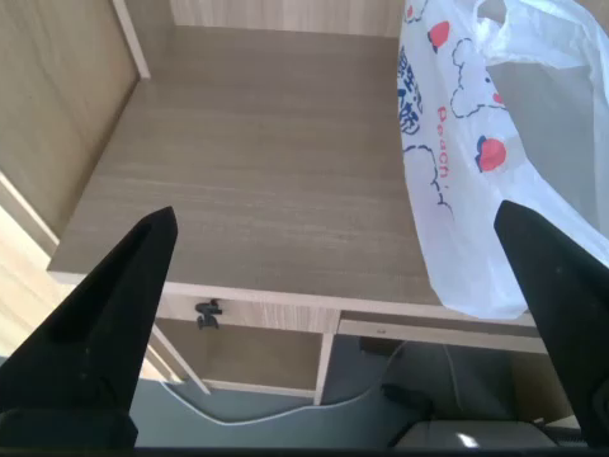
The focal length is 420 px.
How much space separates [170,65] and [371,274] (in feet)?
1.47

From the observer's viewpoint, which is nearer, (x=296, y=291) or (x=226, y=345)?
(x=296, y=291)

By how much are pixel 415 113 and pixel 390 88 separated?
0.656ft

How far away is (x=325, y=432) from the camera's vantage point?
0.99 meters

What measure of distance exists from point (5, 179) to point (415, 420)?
3.215 feet

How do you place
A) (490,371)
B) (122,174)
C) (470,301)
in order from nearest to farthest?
(470,301)
(122,174)
(490,371)

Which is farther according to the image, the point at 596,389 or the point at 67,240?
the point at 67,240

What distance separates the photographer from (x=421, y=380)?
106.4 centimetres

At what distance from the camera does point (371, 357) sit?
1094 mm

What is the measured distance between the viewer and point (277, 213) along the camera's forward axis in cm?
48.0

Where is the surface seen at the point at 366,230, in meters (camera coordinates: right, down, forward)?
(0.069, 0.003, 0.472)

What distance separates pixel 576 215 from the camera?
0.958ft

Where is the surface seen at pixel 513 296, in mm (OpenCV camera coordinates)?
(169, 55, 340)

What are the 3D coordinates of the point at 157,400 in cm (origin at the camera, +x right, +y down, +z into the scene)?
(-36.6, 43.1, 102.4)

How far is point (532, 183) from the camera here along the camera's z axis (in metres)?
0.30

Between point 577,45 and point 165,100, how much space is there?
49.6 cm

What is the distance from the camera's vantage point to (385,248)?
45.9 centimetres

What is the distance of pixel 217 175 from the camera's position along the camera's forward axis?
510mm

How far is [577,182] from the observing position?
0.42 metres

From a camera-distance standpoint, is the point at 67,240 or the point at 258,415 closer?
the point at 67,240

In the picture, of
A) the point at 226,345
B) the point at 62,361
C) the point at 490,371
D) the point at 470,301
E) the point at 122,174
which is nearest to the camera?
the point at 62,361

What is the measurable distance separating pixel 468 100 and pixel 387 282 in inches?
7.47

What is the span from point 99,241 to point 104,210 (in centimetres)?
4.4
